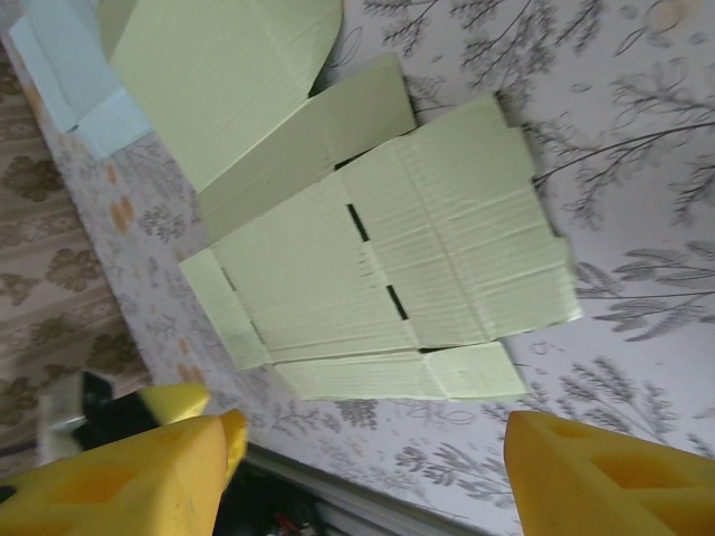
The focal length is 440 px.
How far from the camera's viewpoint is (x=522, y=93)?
0.161 meters

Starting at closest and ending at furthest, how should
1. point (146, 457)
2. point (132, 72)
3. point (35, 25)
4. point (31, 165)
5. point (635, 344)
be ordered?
point (146, 457)
point (635, 344)
point (132, 72)
point (35, 25)
point (31, 165)

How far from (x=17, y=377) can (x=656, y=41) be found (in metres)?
0.761

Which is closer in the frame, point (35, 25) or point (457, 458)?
point (457, 458)

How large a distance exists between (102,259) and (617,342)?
24.64 inches

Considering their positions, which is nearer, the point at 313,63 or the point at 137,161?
the point at 313,63

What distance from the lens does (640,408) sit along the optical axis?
172mm

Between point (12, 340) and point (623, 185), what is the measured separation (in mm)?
734

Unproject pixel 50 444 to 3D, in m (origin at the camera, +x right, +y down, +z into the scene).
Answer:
(-0.202, 0.116, 0.281)

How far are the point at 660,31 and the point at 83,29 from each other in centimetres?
38.9

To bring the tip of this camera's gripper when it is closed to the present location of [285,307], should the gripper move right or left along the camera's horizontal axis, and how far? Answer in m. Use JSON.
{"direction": "left", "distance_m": 0.051}

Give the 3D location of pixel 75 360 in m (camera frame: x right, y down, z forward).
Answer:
(-0.424, 0.137, 0.641)

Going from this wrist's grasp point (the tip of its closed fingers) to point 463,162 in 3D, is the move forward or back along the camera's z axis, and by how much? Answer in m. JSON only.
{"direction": "forward", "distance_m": 0.081}

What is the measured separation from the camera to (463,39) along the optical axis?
0.168 meters

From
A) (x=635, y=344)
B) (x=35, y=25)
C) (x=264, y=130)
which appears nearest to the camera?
(x=635, y=344)

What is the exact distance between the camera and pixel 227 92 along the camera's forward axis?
0.247 m

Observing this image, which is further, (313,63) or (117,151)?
(117,151)

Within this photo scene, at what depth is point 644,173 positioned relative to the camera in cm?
14.4

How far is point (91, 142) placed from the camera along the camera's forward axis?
0.443m

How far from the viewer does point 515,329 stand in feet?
0.635

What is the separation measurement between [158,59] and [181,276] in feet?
0.721

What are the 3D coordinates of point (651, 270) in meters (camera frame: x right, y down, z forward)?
(0.103, 0.001, 0.153)

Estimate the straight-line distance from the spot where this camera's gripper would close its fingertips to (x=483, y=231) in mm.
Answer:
115

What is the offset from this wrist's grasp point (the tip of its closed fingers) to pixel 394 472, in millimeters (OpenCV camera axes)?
(23, 108, 211)

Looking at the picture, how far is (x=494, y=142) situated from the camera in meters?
0.167

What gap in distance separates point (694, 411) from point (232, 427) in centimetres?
32.7

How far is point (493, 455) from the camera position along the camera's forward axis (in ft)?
0.771
